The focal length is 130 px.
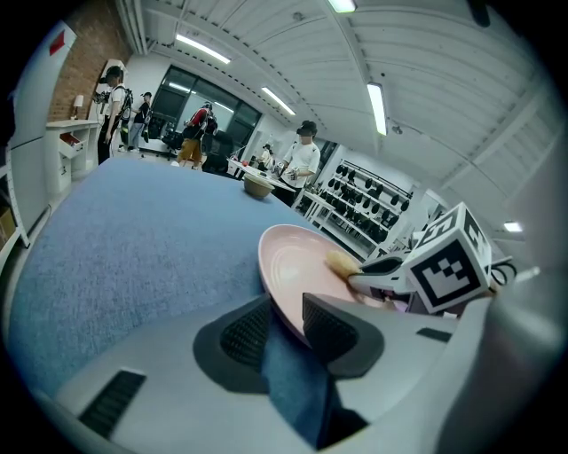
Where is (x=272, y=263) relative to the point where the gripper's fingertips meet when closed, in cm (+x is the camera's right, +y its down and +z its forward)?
(-2.3, -0.3, 6.9)

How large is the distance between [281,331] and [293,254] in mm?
129

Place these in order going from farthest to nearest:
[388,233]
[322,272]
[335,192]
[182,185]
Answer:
[335,192]
[388,233]
[182,185]
[322,272]

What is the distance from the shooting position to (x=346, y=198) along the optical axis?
3.064 m

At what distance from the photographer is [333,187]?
3227mm

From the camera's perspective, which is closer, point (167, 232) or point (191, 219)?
point (167, 232)

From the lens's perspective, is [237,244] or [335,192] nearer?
[237,244]

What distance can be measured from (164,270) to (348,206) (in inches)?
135.12

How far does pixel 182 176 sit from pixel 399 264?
1.660ft

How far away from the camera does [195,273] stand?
0.395 ft

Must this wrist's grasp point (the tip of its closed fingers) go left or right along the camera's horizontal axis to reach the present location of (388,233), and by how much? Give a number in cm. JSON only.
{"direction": "right", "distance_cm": 236.8}

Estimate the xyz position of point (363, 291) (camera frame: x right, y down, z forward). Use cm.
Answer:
(12.4, 10.0, 17.8)

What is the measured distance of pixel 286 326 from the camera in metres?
0.119

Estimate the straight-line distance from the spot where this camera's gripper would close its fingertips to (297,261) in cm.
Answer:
10.9

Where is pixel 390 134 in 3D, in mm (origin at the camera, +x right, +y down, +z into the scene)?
(2280, -1984, 2042)

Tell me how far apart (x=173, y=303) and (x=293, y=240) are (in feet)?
0.684

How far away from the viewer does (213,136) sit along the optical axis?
67.31 inches

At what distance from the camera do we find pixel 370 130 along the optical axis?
2395 millimetres

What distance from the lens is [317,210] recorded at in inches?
96.23

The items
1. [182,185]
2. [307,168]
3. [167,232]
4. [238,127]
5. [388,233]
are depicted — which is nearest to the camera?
[167,232]

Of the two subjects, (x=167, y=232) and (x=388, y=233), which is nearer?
(x=167, y=232)

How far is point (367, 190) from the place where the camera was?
2.802m

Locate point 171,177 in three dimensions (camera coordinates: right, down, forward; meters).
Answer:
(-0.274, -0.122, 0.260)

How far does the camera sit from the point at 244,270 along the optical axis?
0.161m

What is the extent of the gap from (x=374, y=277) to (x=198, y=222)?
277 mm

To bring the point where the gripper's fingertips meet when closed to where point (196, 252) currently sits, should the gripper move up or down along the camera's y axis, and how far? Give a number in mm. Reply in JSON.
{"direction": "up", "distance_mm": 23}

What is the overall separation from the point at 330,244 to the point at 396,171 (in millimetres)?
7070
